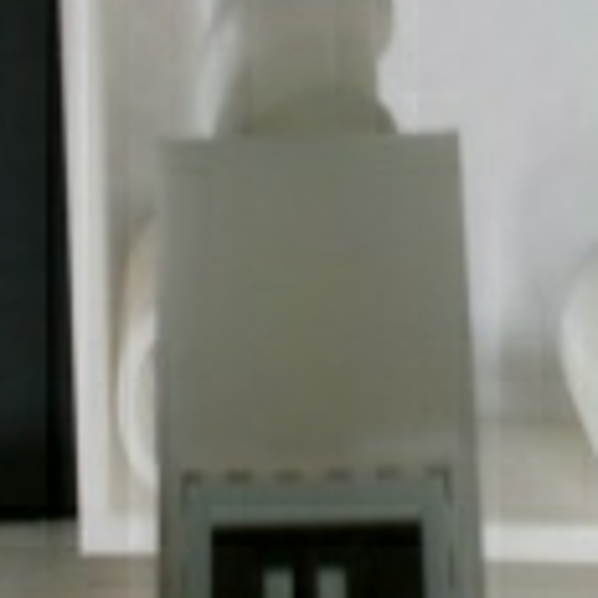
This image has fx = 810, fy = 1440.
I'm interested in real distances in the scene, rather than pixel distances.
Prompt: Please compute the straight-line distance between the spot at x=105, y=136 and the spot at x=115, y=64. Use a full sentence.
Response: The spot at x=105, y=136 and the spot at x=115, y=64 sit about 10 millimetres from each other.

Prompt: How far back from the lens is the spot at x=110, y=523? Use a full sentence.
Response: Relative to the camera, the spot at x=110, y=523 sits at a depth of 191 millimetres.

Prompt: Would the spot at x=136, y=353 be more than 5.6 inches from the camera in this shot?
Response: yes

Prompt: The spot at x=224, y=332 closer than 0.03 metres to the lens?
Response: no

